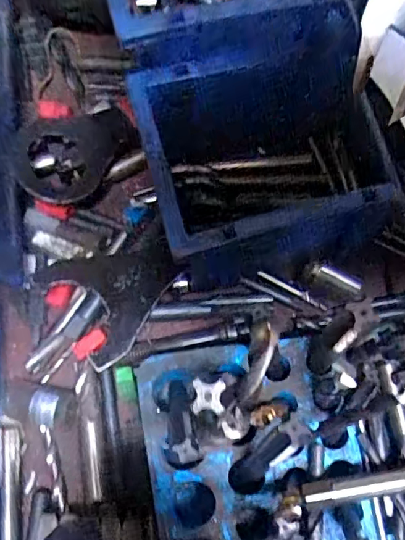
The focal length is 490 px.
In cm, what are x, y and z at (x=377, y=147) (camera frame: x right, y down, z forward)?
(11.9, -7.6, 35.1)

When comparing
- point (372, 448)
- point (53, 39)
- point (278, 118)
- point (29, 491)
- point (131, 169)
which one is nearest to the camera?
point (372, 448)

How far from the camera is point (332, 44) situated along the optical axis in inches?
12.20

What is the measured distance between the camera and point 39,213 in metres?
0.363

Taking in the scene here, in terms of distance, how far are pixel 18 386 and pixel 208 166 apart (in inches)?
7.45

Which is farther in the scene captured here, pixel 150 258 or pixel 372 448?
pixel 150 258

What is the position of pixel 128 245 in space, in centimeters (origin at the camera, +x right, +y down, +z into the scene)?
(-4.8, -1.0, 35.1)

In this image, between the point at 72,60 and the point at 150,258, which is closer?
the point at 150,258

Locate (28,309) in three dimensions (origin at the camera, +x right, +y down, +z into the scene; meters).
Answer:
(-0.116, 0.032, 0.348)

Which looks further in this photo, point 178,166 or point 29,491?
point 178,166

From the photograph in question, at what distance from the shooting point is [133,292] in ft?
1.059

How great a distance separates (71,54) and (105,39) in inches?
1.17

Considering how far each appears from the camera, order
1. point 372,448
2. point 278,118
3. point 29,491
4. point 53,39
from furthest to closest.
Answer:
1. point 53,39
2. point 278,118
3. point 29,491
4. point 372,448

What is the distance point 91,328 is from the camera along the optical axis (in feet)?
1.089

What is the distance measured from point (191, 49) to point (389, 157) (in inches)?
5.95

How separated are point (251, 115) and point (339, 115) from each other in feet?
0.189

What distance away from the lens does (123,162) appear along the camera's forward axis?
380mm

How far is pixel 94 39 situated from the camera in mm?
434

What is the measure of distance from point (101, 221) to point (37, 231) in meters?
0.043

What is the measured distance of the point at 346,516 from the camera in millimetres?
242

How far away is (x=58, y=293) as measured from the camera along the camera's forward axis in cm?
33.7

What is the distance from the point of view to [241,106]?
0.323m
